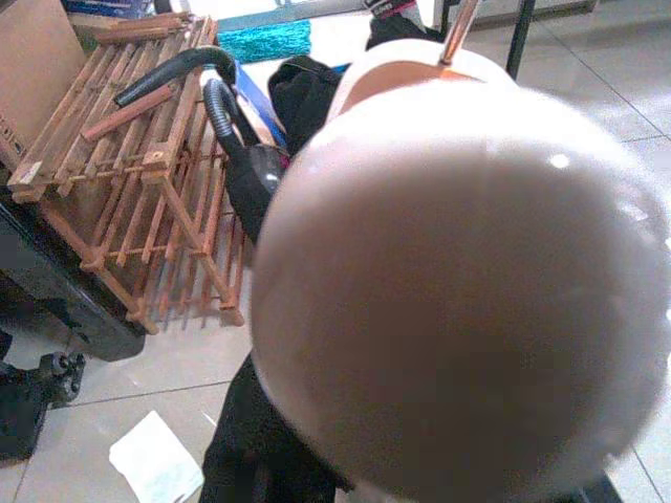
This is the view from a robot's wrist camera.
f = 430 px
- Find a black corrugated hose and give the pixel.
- x=222, y=116
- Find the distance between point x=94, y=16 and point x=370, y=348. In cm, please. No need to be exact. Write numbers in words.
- One hundred twenty-five centimetres
